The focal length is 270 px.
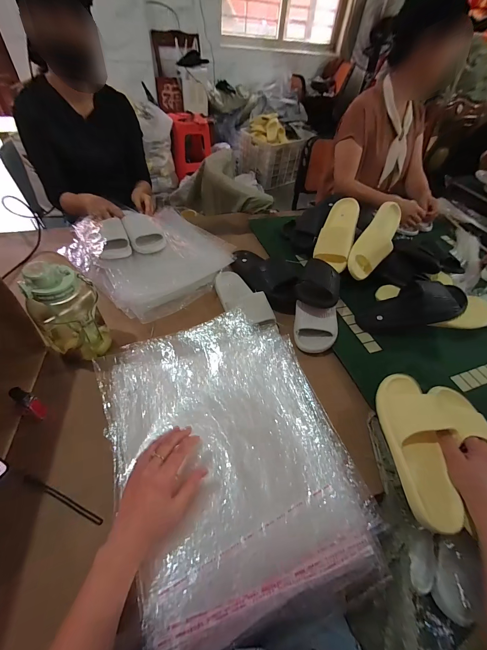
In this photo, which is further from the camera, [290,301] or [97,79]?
[97,79]

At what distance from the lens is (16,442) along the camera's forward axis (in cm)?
44.8

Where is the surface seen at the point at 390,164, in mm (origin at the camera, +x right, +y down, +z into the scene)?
(626, -684, 1149)

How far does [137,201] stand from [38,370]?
2.191ft

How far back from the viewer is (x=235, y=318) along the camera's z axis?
0.627 m

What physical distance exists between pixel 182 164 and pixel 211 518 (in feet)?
9.040

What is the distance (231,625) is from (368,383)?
1.518ft

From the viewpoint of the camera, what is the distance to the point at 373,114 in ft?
3.402

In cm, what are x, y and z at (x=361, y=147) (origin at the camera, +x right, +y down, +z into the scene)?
(47.6, -71.4, 108.4)

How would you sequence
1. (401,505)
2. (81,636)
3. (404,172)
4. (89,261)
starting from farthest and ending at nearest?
(404,172)
(89,261)
(401,505)
(81,636)

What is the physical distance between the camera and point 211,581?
0.353 m

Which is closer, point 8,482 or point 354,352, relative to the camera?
point 8,482

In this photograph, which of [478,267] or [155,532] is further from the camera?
[478,267]

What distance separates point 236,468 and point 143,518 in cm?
16.0

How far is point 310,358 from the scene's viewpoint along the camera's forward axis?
0.670m

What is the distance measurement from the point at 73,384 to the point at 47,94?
34.40 inches

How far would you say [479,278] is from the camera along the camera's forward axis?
0.904m

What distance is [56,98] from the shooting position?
0.811 m

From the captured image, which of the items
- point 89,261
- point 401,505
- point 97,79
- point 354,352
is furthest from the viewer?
point 97,79

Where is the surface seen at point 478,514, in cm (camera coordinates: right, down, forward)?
(34.7, 27.8, 39.6)

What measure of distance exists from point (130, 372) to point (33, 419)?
0.561 feet

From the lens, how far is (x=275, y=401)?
1.702 ft

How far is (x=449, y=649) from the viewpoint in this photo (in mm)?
503
